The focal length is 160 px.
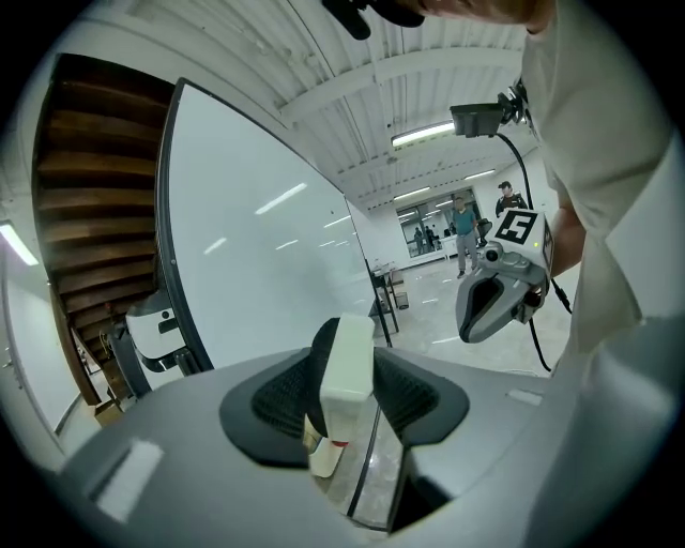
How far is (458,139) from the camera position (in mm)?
2294

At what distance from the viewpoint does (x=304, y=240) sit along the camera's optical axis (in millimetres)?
508

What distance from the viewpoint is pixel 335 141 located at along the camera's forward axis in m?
2.002

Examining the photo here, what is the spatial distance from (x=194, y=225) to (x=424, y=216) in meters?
4.854

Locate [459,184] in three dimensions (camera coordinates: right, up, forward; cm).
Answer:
(346.0, 252.9, 376.4)

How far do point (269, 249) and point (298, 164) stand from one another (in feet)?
1.610

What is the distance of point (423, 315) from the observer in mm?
2314

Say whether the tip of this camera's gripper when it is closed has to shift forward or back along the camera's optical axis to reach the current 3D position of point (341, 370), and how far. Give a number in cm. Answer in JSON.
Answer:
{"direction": "back", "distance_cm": 4.2}

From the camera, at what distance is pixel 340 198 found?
1.142 metres

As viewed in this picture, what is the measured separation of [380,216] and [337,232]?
3947mm

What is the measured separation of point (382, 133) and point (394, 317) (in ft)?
9.062

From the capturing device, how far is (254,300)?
274 mm

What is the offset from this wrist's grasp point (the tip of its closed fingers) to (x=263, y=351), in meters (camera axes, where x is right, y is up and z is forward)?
(-0.147, -0.092, 0.147)

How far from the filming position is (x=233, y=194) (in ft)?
0.917

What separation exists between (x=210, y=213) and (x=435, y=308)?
2853 millimetres

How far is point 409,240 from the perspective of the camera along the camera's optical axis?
427.7cm

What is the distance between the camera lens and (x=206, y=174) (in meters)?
0.220

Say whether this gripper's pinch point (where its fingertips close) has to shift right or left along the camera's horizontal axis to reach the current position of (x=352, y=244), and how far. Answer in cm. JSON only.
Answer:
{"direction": "right", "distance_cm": 6.7}

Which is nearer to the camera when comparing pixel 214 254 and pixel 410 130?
pixel 214 254

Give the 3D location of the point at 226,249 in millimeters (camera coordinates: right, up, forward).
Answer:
(-199, 36, 244)

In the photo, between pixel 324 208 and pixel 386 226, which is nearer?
pixel 324 208

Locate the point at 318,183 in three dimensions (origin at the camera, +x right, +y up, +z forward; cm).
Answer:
(-11.9, 45.4, 77.3)

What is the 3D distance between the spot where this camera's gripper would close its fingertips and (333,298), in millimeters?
478

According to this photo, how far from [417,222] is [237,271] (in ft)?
15.319

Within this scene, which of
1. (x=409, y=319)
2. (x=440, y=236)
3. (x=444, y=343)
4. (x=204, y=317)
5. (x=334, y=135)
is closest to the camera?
(x=204, y=317)

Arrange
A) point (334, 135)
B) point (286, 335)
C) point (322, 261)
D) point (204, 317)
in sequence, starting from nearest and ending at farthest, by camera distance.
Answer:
point (204, 317) → point (286, 335) → point (322, 261) → point (334, 135)

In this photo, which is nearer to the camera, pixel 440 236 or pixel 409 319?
pixel 409 319
